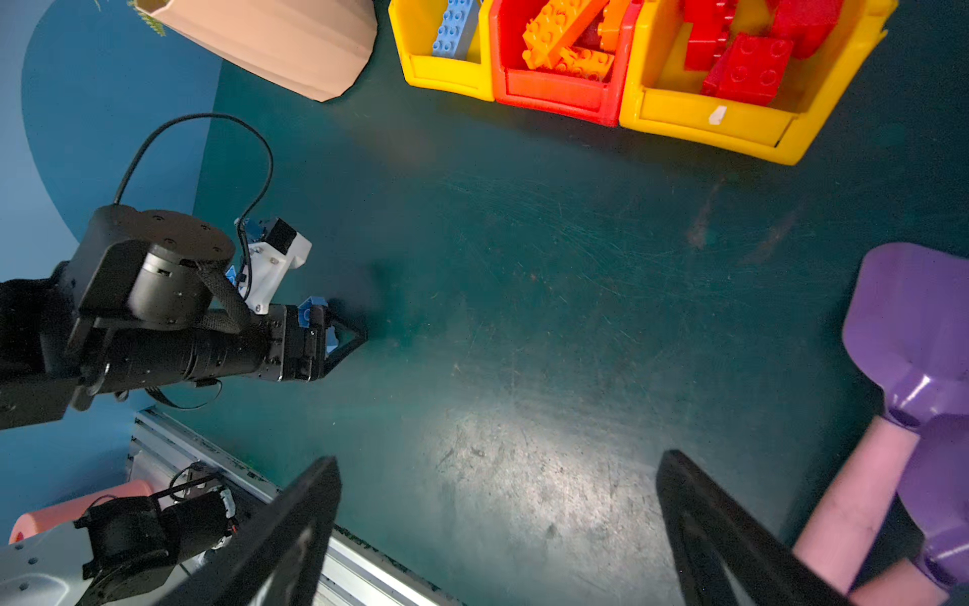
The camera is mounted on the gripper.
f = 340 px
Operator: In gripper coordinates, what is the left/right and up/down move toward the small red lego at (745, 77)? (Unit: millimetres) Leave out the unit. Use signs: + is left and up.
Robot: (-170, 99)
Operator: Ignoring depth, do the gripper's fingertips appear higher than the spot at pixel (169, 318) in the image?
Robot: no
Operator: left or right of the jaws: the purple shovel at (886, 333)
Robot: right
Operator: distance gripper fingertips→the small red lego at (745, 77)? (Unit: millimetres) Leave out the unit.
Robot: 272
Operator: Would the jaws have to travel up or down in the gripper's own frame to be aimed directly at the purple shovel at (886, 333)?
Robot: down
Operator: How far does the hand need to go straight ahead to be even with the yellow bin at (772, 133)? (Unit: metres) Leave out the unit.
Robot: 0.173
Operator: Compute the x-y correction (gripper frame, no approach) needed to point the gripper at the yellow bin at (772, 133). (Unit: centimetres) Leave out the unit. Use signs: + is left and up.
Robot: (-18.9, 6.8)
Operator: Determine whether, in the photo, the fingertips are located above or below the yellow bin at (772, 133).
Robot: below
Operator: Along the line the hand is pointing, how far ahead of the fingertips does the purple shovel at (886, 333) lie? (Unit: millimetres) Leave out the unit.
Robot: 99
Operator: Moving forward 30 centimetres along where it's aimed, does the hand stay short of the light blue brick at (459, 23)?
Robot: yes
